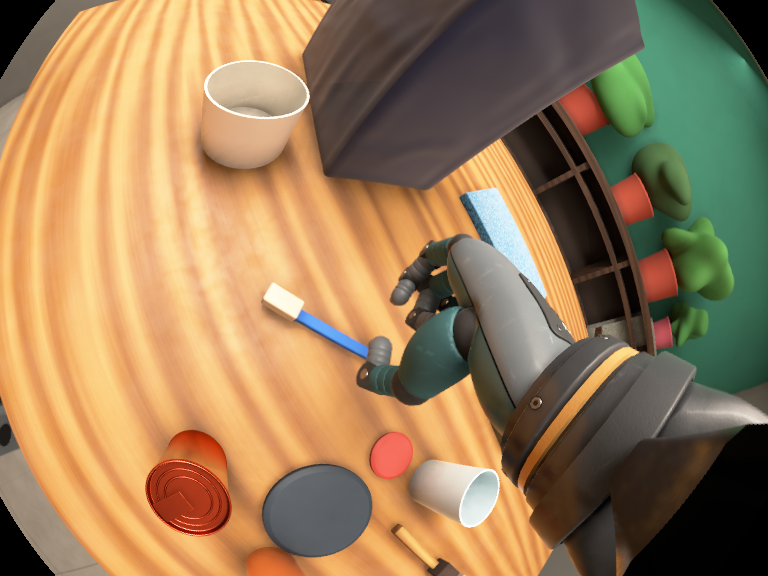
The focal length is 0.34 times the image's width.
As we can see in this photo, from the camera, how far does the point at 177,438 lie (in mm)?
130

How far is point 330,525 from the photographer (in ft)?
0.579

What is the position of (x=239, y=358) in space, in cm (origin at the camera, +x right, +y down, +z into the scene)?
(-12.3, 6.0, 19.5)

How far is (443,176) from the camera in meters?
0.365

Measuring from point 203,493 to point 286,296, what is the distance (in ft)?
0.545

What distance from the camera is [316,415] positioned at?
0.716ft

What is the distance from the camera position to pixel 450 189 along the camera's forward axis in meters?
0.451

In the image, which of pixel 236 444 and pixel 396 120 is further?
pixel 396 120

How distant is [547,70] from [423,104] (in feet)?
0.459

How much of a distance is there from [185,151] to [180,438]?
277 mm

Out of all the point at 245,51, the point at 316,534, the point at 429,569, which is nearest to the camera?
the point at 316,534

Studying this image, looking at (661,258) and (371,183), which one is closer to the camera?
(371,183)

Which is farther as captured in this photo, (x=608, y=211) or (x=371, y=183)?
(x=608, y=211)

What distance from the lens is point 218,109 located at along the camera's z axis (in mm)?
159

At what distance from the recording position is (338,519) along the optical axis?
183mm

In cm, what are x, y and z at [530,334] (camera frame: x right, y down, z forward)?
(4.6, 1.5, 7.4)

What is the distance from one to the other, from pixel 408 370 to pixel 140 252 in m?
0.242

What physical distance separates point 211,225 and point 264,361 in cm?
13.7

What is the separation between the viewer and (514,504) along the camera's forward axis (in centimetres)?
33.5

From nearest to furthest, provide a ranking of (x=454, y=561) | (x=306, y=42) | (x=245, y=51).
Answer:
1. (x=454, y=561)
2. (x=245, y=51)
3. (x=306, y=42)

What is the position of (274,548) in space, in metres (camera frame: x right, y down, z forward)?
(-0.101, 0.241, 0.142)

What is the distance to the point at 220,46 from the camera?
0.814 ft

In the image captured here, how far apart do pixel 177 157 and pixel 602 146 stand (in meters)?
1.766
